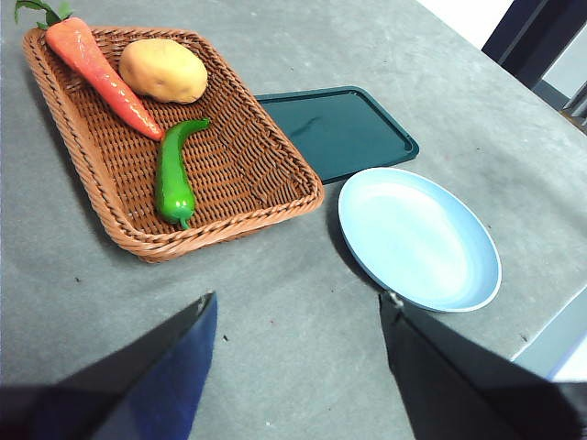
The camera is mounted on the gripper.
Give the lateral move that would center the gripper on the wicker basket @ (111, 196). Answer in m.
Left by 0.138 m

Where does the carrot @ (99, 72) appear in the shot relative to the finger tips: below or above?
Above

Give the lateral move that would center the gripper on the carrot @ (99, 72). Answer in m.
Left by 0.190 m

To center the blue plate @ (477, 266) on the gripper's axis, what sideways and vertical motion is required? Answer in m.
Right by 0.207 m and down by 0.150 m

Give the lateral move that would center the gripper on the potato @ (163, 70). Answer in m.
Left by 0.140 m

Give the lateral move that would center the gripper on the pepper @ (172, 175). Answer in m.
Left by 0.113 m

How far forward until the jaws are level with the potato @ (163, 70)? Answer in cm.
34.2 cm

